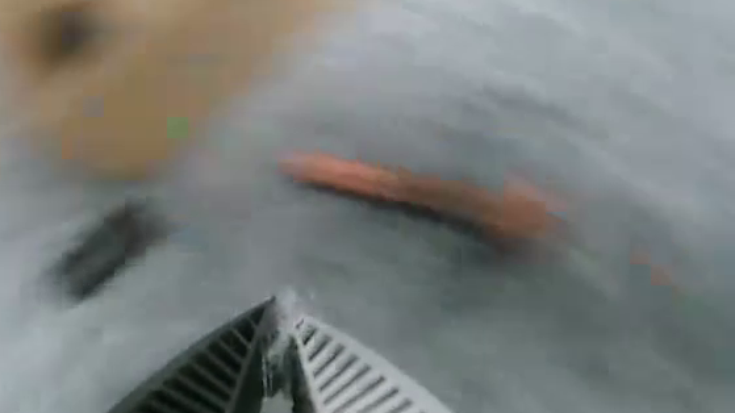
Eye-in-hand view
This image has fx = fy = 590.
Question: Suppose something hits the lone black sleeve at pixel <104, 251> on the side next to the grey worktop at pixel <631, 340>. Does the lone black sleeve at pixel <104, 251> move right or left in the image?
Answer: left

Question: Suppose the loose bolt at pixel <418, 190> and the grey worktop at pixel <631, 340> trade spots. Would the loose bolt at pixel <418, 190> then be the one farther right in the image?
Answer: yes

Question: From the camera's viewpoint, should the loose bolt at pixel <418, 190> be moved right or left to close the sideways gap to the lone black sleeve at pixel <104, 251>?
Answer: left

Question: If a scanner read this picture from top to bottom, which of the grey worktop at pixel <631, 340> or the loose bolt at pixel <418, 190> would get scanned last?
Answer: the grey worktop

